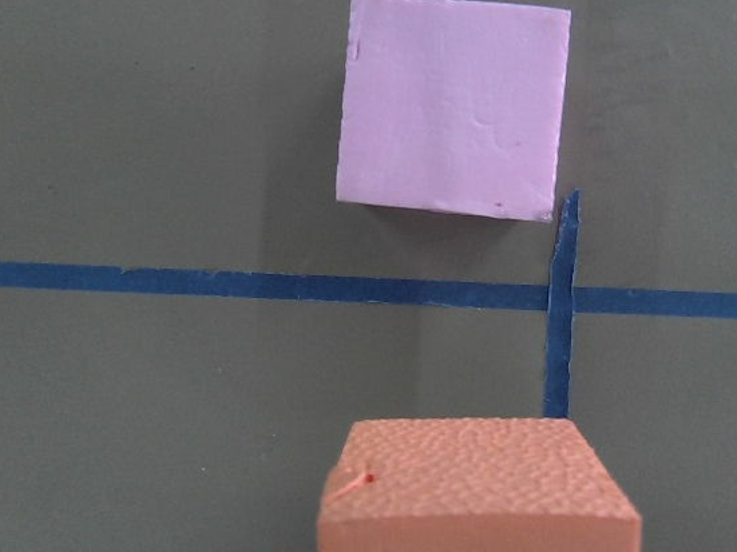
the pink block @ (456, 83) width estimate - 62 millimeters
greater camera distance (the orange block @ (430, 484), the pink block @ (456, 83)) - the pink block
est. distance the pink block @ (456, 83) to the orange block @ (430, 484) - 110 millimeters
